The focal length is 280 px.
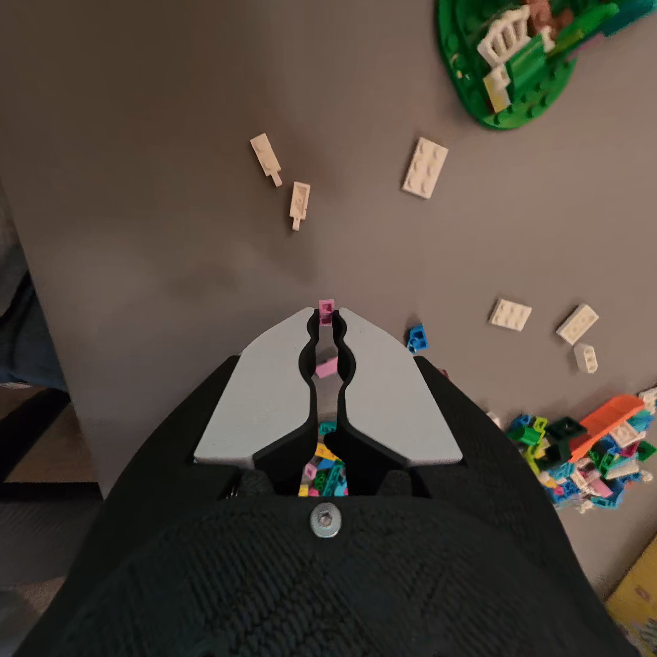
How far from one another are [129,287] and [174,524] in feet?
0.437

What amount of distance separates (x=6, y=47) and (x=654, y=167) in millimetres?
324

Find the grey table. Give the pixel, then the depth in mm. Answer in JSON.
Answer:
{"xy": [177, 177], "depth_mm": 132}

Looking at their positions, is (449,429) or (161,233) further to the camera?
(161,233)

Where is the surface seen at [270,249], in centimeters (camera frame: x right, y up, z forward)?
(-3.1, 4.3, 14.9)

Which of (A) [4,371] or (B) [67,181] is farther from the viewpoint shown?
(A) [4,371]

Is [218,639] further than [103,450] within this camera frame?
No

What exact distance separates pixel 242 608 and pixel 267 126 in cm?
16.4

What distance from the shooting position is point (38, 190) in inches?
4.96

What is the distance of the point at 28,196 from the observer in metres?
0.126

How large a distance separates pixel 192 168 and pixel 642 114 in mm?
241

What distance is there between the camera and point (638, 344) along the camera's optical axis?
20.7cm

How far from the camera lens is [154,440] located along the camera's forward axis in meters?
0.068

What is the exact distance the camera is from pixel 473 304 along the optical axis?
0.581ft

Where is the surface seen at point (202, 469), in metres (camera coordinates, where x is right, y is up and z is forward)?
(-0.028, -0.032, 0.062)

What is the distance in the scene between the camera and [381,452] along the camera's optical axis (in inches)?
2.58

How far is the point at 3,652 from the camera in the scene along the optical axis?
29.6 cm

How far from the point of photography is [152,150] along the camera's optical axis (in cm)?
12.7
